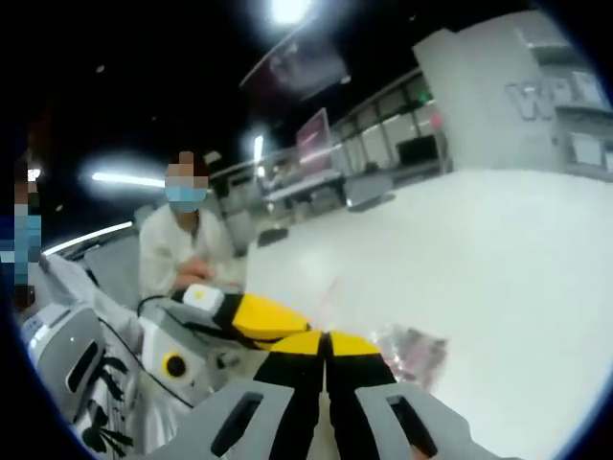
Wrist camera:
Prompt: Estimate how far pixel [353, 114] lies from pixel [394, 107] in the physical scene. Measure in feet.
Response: about 3.9 ft

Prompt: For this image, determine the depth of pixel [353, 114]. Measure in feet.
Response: about 13.6 ft

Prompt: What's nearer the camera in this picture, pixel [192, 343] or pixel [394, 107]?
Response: pixel [192, 343]

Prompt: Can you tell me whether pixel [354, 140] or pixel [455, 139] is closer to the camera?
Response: pixel [455, 139]

